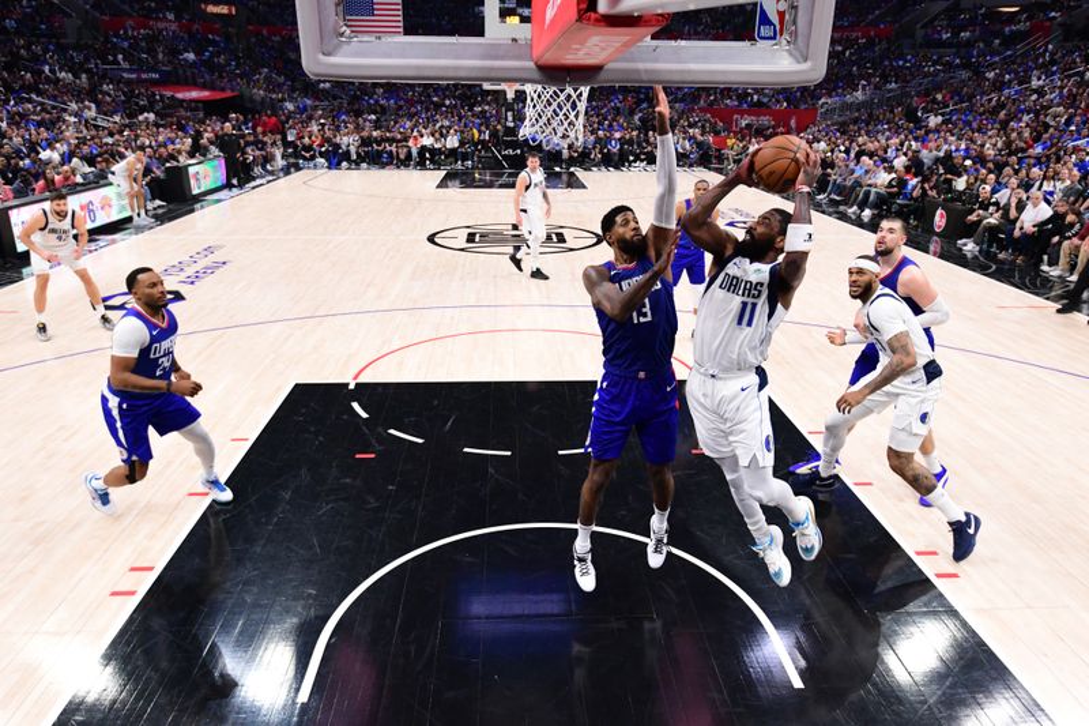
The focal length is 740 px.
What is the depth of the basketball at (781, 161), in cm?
327.7
